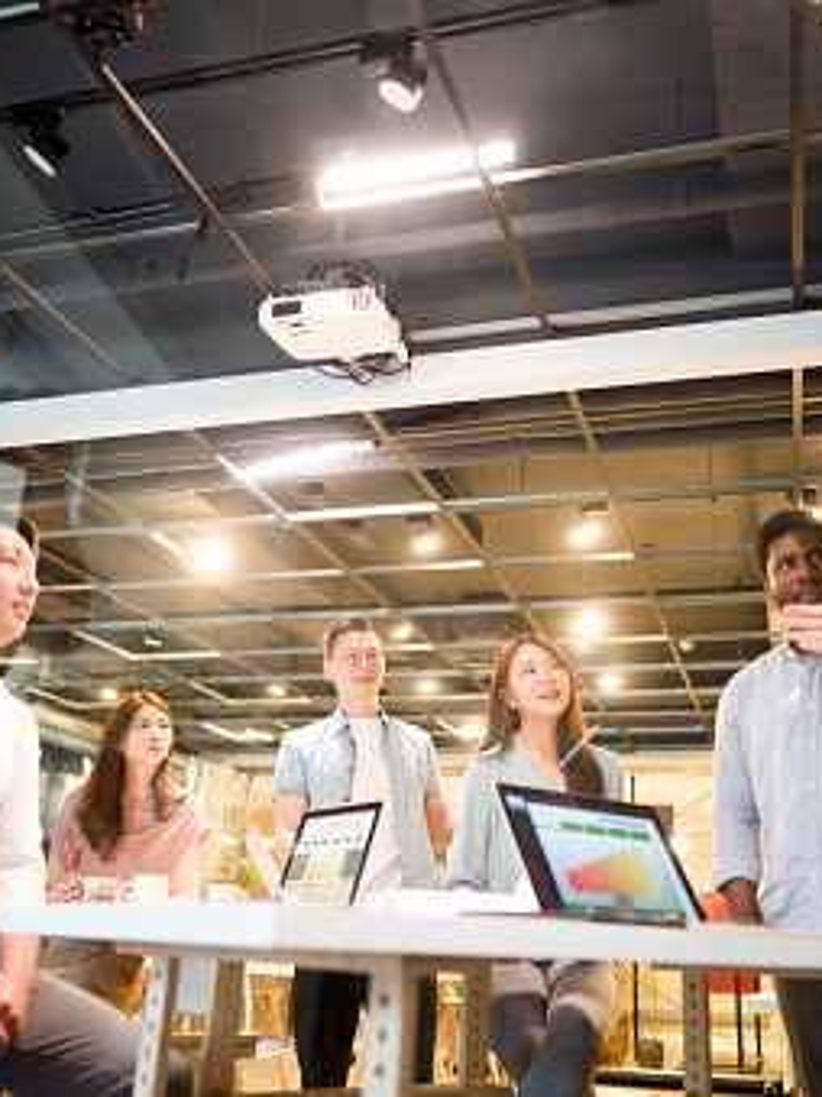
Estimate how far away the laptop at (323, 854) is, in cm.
161.7
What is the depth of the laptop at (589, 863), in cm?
119.4
